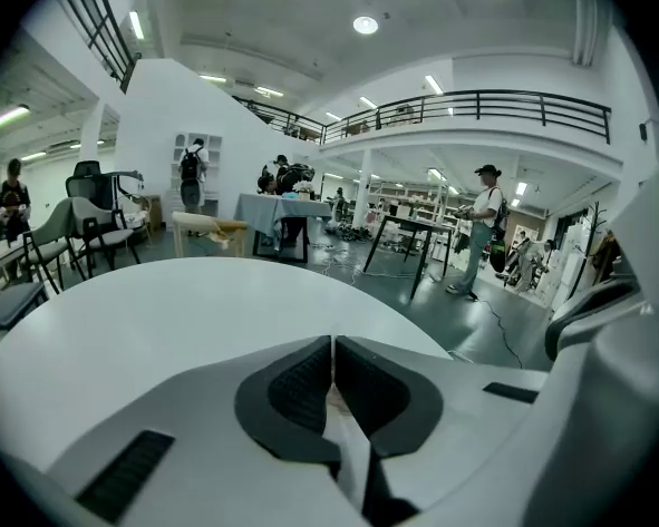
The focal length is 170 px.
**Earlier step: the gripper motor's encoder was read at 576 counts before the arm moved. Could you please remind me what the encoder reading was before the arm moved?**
576 counts

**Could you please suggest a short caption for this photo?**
Gripper view of a busy workspace

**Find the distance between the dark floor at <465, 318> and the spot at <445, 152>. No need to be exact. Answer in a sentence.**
The spot at <445, 152> lies at a distance from the dark floor at <465, 318> of about 13 ft.

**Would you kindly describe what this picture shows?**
A wide-angle view past a black-tipped gripper and a round white surface shows people standing and working in a bright, two-level indoor space with tables, chairs and a railed balcony.

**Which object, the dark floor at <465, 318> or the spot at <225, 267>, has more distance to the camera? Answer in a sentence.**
Ranking the dark floor at <465, 318> and the spot at <225, 267> by depth, the farther comes out as the dark floor at <465, 318>.

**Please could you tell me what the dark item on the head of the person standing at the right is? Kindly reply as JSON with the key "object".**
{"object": "hat"}

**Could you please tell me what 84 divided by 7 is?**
84 divided by 7 is 12.

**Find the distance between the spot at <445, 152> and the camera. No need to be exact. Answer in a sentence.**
The z-distance from the camera to the spot at <445, 152> is 10 ft.

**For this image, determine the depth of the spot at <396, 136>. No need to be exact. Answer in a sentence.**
The camera is separated from the spot at <396, 136> by 12 ft.

